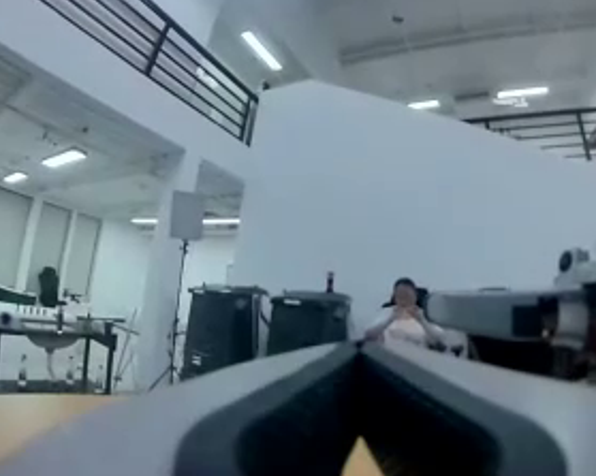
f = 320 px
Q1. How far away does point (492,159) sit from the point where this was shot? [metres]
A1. About 2.23 m.

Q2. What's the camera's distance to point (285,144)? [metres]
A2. About 3.21 m.

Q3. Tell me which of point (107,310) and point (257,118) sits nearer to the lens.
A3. Point (257,118).

